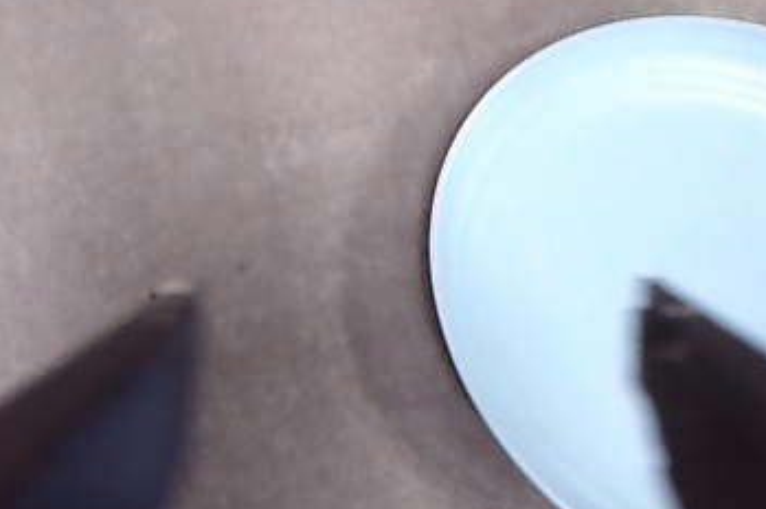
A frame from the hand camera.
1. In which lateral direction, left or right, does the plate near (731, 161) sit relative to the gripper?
right
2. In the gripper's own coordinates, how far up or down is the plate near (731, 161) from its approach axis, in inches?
down 2.9 inches
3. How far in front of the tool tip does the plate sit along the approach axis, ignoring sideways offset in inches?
about 8.7 inches
